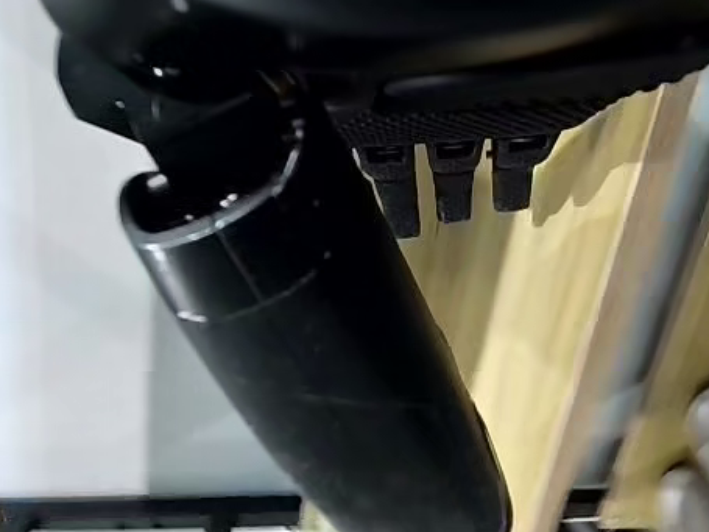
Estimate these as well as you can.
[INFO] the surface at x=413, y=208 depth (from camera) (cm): 14.8
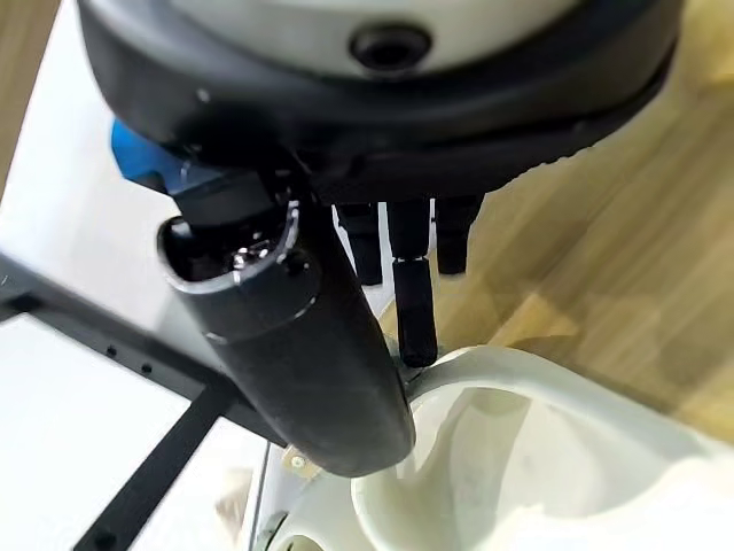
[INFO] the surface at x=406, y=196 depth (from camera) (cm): 7.3
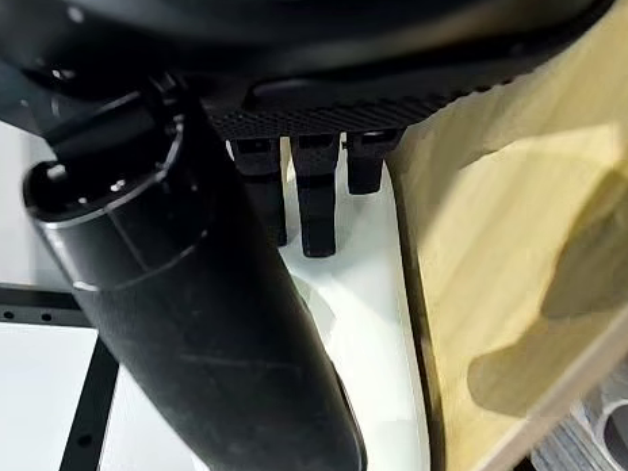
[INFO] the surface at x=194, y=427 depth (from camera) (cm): 6.6
